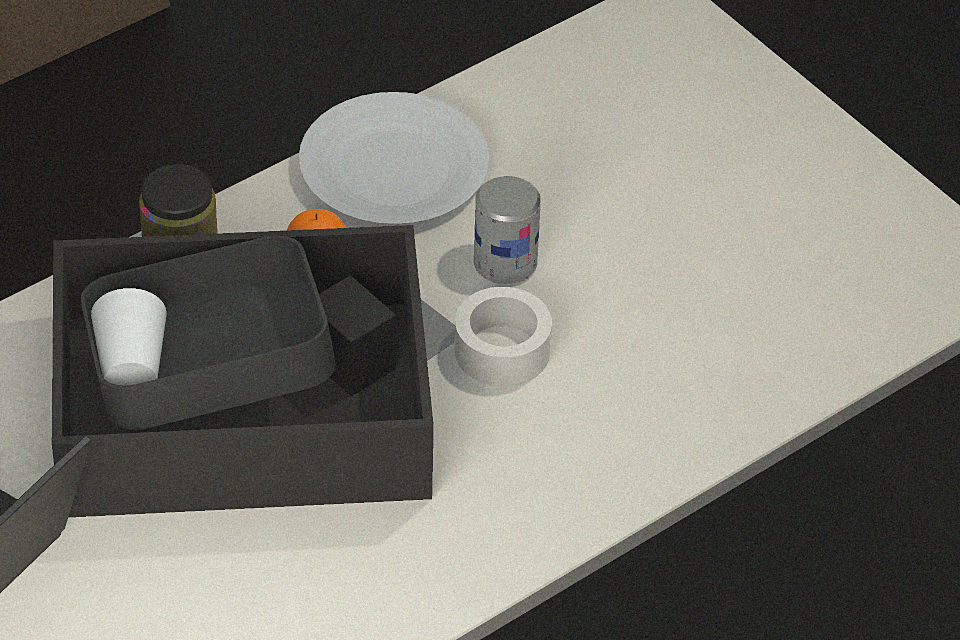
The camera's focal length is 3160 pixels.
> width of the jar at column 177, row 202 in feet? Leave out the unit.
0.3
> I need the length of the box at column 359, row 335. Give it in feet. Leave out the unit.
0.4
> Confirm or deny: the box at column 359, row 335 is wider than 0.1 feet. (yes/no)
yes
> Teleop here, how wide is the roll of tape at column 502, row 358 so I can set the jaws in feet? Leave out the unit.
0.3
